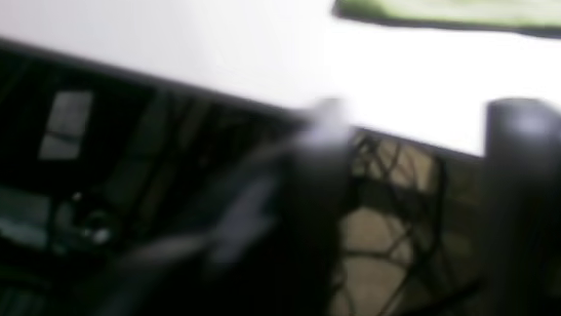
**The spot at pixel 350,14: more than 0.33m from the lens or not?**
Nope

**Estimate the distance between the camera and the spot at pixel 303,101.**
0.233m

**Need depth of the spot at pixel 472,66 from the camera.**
0.233m

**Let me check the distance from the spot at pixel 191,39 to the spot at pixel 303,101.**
0.058m

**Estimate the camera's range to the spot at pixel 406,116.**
0.223m

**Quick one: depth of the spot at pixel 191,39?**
0.257m

